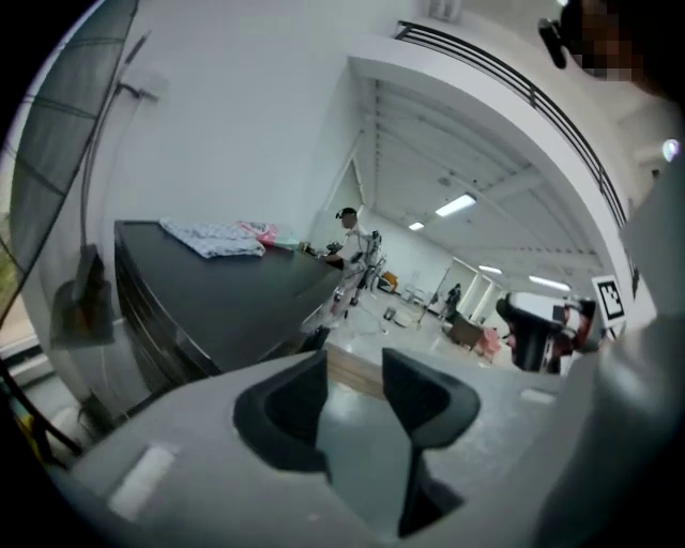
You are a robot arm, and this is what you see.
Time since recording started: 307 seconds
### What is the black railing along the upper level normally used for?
It is normally used to keep people from falling off the edge of the upper level.

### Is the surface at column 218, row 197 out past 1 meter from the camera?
No

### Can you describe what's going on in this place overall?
This is a wide fisheye view of a bright indoor space with white walls, ceiling lights and a railing up above. A dark table with some folded fabric on it stands to the left, and a person wearing headgear is standing near its far end. Black gripper jaws are in the foreground, with more equipment and furniture further back.

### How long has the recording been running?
The recording has been running for 307 seconds.

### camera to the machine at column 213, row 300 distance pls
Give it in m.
0.18 meters

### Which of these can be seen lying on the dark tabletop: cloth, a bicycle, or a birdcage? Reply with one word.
Cloth

